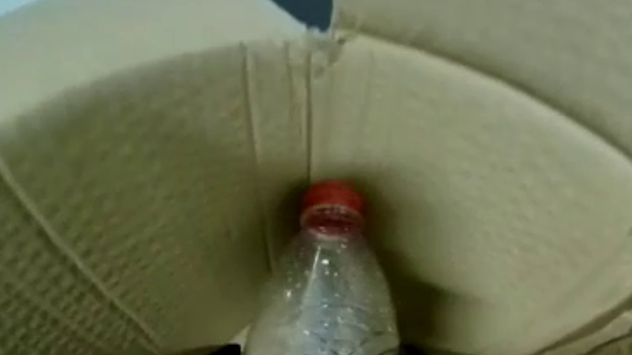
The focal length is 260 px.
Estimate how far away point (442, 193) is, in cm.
10.0
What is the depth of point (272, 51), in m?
0.099
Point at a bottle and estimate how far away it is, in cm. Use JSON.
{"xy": [335, 317], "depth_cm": 8.8}
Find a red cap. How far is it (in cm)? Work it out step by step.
Position in the image: (331, 194)
Edge pixels: (302, 199), (362, 199)
Apparent size = 362 − 302 = 60 px
Real size ≈ 2.7 cm
Distance from the camera = focal length × real size / apparent size = 260 × 2.7 / 60 = 11.7 cm
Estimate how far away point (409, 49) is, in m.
0.080
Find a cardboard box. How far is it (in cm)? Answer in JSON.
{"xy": [89, 148], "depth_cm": 6.6}
